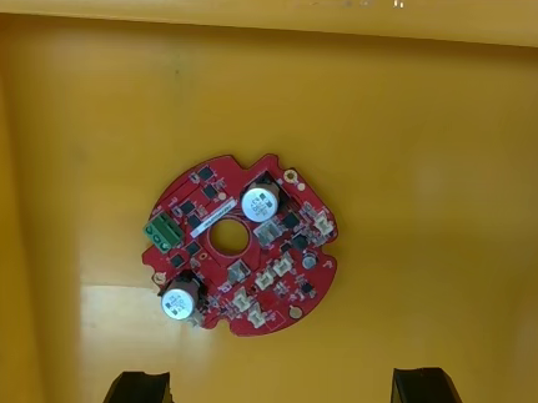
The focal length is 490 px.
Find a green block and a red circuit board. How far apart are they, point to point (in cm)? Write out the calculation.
Green block: at (161, 231), depth ≈ 23.3 cm
Red circuit board: at (296, 238), depth ≈ 23.1 cm
Offset across the image ≈ 6.4 cm
Depth offset = 23.3 - 23.1 = 0.2 cm
Total distance = √(offset across the image² + depth offset²) = √(6.4² + 0.2²) = 6.4 cm
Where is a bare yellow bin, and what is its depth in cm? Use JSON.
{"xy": [423, 6], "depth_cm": 14.7}
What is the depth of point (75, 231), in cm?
24.2
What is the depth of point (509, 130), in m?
0.229
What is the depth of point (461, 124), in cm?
22.7
